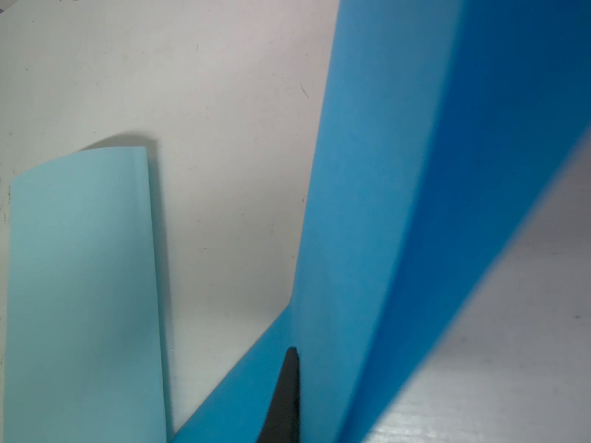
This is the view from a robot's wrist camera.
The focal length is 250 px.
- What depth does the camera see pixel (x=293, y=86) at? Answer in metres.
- Around 0.16 m
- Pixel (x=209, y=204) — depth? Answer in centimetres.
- Around 18 cm
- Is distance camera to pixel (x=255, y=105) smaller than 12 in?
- Yes
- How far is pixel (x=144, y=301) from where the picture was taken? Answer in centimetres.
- Around 18 cm
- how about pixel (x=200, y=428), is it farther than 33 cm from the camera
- No
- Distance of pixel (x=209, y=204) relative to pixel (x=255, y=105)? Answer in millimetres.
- Around 72 mm
